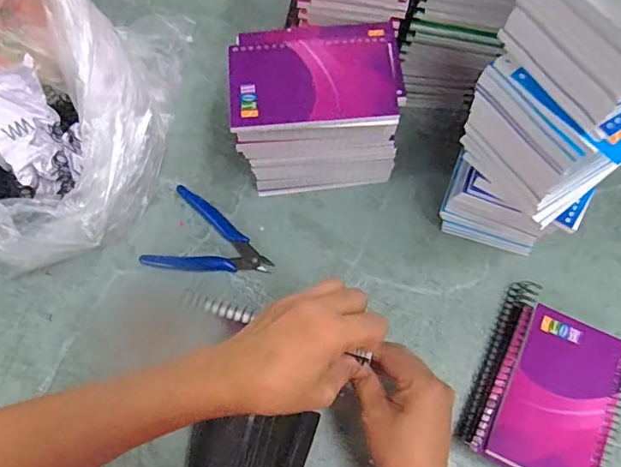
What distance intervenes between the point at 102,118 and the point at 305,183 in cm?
19.3

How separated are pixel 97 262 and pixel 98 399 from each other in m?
0.221

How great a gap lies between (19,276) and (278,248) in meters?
0.249

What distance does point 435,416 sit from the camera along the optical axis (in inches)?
12.49

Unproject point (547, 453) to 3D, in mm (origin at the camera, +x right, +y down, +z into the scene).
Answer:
(181, 169, 369)

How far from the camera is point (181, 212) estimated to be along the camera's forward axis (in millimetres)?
476

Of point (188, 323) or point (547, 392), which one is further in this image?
point (188, 323)

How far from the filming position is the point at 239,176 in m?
0.496

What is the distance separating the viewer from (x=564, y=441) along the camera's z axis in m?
0.372

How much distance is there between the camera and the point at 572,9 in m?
0.263

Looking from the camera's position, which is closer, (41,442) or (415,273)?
(41,442)

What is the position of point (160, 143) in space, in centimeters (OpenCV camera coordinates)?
(-15.1, -9.0, 48.6)

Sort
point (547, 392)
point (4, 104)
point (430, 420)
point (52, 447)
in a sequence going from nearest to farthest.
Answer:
point (52, 447)
point (430, 420)
point (547, 392)
point (4, 104)

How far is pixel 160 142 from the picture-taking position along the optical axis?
0.486 m

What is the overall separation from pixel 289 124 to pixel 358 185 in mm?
131

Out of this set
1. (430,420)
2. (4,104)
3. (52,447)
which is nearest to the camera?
(52,447)

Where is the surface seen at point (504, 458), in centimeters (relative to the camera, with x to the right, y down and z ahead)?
(14.8, 17.3, 36.9)

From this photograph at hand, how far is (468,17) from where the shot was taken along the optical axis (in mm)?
436

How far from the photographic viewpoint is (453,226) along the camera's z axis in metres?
0.474

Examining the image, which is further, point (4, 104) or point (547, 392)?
point (4, 104)

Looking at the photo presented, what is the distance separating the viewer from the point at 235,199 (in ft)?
1.599

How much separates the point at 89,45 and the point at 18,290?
236 millimetres

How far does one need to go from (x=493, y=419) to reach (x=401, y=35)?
0.341 meters
